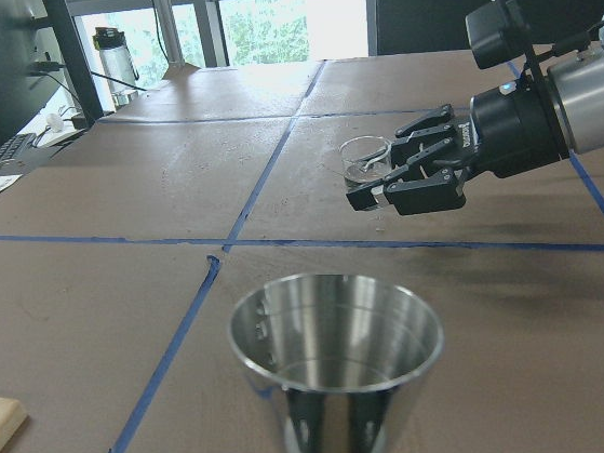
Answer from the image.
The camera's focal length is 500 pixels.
Q1. Tell me how far into the scene pixel <134, 181> sits, measured from the camera. (in mm)
A1. About 731 mm.

Q2. i need the depth for pixel <147, 431>
(in mm)
A2. I'd say 358 mm.

Q3. How far do you reckon pixel <134, 181> is from pixel <64, 296>? (in mm)
A3. About 265 mm apart.

Q4. Are the camera and pixel <244, 407> separated by more than 800 mm? Answer yes or no.
A4. no

Q5. Is pixel <471, 162> set back farther from the camera than pixel <64, 296>? Answer yes or no.
A5. no

